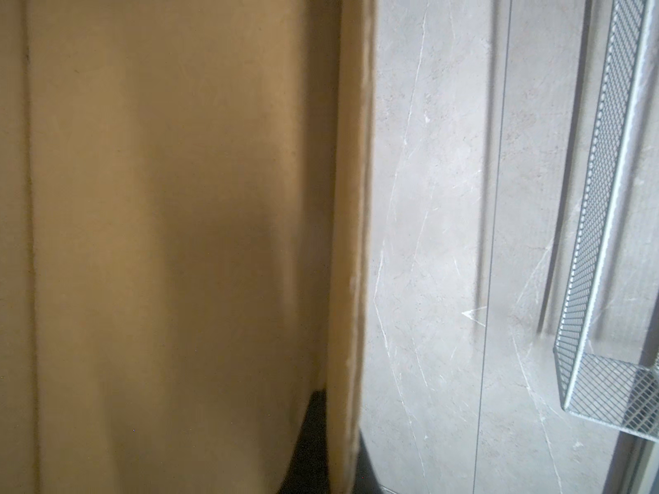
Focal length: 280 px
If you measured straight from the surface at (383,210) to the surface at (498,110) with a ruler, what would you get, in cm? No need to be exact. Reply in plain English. The real-world distance between the surface at (383,210) and the surface at (498,110) is approximately 18 centimetres.
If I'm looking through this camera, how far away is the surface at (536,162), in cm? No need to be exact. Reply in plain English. The range from the camera to the surface at (536,162) is 31 centimetres.
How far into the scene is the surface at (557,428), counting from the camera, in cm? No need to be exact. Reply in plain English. From where the picture was taken, the surface at (557,428) is about 39 centimetres away.
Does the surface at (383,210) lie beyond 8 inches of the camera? Yes
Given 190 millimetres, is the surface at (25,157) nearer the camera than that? Yes
